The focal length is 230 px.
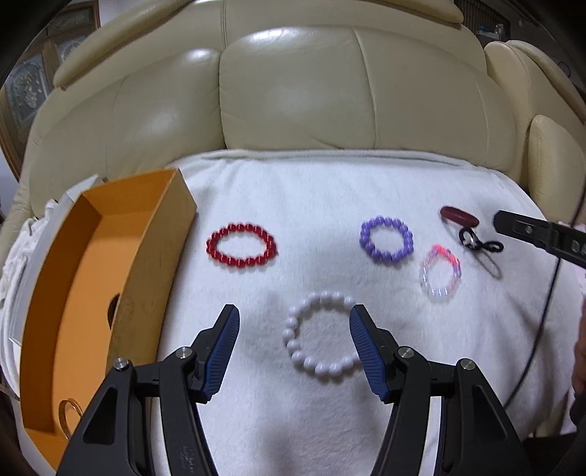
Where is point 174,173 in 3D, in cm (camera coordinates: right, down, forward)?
(-11.6, -7.7, 19.1)

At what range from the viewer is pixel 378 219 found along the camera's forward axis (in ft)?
0.692

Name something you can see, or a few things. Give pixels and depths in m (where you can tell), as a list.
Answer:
- white fleece blanket [330, 182]: 0.265 m
- purple beaded bracelet [386, 240]
- cream leather sofa [293, 95]: 0.282 m
- open orange cardboard box [92, 263]
- thin gold ring bangle [68, 415]
- white beaded bracelet [318, 335]

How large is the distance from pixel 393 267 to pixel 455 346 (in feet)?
0.302

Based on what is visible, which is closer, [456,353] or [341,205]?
[456,353]

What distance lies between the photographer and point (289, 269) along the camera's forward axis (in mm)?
192

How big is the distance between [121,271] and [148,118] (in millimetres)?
283

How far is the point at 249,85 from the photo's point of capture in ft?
0.948

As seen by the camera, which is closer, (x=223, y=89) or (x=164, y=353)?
(x=164, y=353)

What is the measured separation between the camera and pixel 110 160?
296 mm

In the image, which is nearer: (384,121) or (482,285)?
(482,285)

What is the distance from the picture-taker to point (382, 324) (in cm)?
15.6

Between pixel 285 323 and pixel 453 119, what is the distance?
0.424m

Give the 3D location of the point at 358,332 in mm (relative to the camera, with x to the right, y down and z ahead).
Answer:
(32, 39, 101)

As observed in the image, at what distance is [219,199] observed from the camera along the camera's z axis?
26.3 cm

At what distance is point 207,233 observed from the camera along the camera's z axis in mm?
227

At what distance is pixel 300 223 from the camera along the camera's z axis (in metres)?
0.224

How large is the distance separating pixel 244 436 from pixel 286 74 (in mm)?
437
